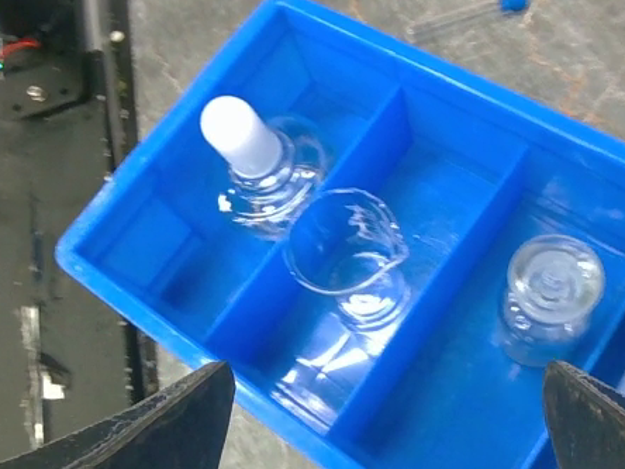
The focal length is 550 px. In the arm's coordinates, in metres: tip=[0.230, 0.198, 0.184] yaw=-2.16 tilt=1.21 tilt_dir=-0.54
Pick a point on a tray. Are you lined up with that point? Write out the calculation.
Tray: at (438, 437)
Spot straight below the gripper: (429, 442)
Gap right in the picture ~ 0.005 m
Gap up in the picture ~ 0.002 m
Picture right, in the arm's axes = (cos(yaw), sin(yaw)) = (cos(-2.16), sin(-2.16)) = (-0.556, -0.831)
Picture up, in the arm's axes = (-sin(yaw), cos(yaw)) = (0.831, -0.556)
Move = gap right * picture right + gap up * picture up = 0.005 * (-0.556, -0.831) + 0.002 * (0.831, -0.556) = (-0.001, -0.005) m
Target = tip + move = (0.230, 0.198) + (-0.001, -0.005) = (0.229, 0.193) m
Distance to move = sqrt((-0.001)**2 + (-0.005)**2) = 0.005 m
Lined up (within 0.02 m)? 0.005 < 0.02, so yes
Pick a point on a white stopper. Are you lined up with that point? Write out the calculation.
White stopper: at (234, 130)
Spot straight below the gripper: (429, 442)
Gap right in the picture ~ -0.083 m
Gap up in the picture ~ 0.139 m
Picture right, in the arm's axes = (cos(yaw), sin(yaw)) = (cos(-2.16), sin(-2.16)) = (-0.556, -0.831)
Picture up, in the arm's axes = (-sin(yaw), cos(yaw)) = (0.831, -0.556)
Move = gap right * picture right + gap up * picture up = -0.083 * (-0.556, -0.831) + 0.139 * (0.831, -0.556) = (0.162, -0.008) m
Target = tip + move = (0.230, 0.198) + (0.162, -0.008) = (0.392, 0.190) m
Distance to move = sqrt(0.162**2 + (-0.008)**2) = 0.162 m
Lined up (within 0.02 m)? 0.162 >= 0.02, so no
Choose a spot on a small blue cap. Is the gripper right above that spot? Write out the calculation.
Small blue cap: at (515, 0)
Spot straight below the gripper: (429, 442)
Gap right in the picture ~ 0.071 m
Gap up in the picture ~ 0.297 m
Picture right, in the arm's axes = (cos(yaw), sin(yaw)) = (cos(-2.16), sin(-2.16)) = (-0.556, -0.831)
Picture up, in the arm's axes = (-sin(yaw), cos(yaw)) = (0.831, -0.556)
Move = gap right * picture right + gap up * picture up = 0.071 * (-0.556, -0.831) + 0.297 * (0.831, -0.556) = (0.207, -0.224) m
Target = tip + move = (0.230, 0.198) + (0.207, -0.224) = (0.437, -0.026) m
Distance to move = sqrt(0.207**2 + (-0.224)**2) = 0.305 m
Lined up (within 0.02 m)? 0.305 >= 0.02, so no
